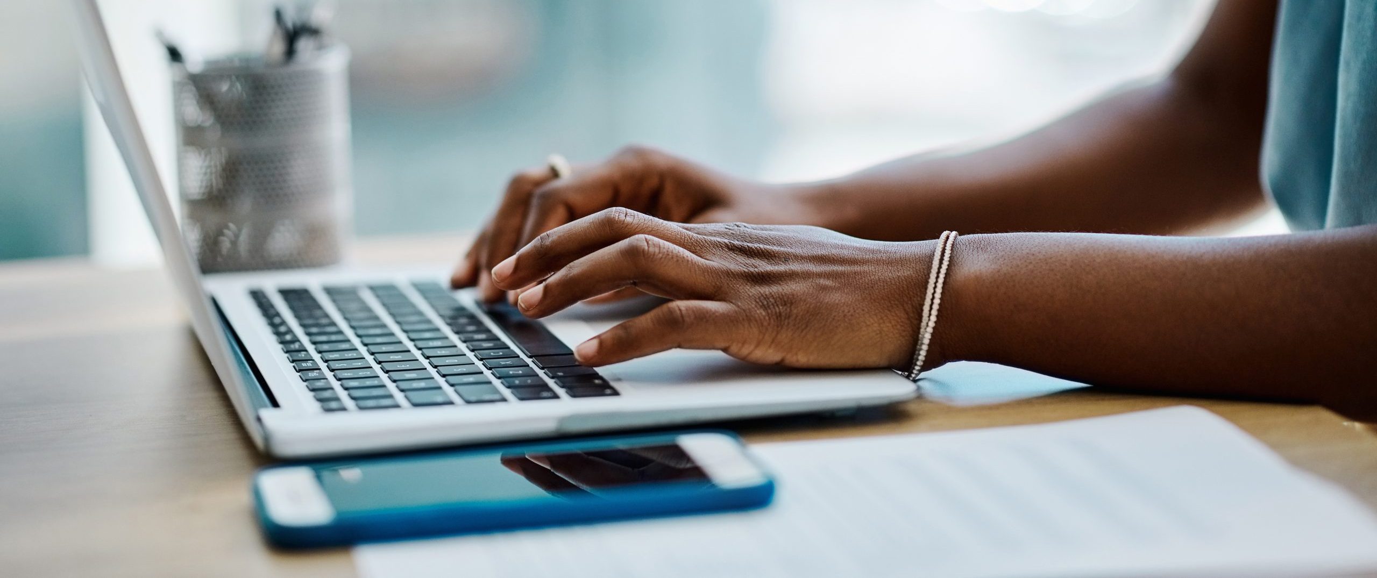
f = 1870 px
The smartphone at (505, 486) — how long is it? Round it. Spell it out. fourteen centimetres
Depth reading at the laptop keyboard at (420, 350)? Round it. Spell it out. sixty-six centimetres
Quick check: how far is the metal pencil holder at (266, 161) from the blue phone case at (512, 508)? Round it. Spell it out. forty centimetres
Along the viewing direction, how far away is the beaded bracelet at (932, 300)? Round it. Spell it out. sixty-four centimetres
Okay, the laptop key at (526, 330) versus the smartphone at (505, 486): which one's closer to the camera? the smartphone
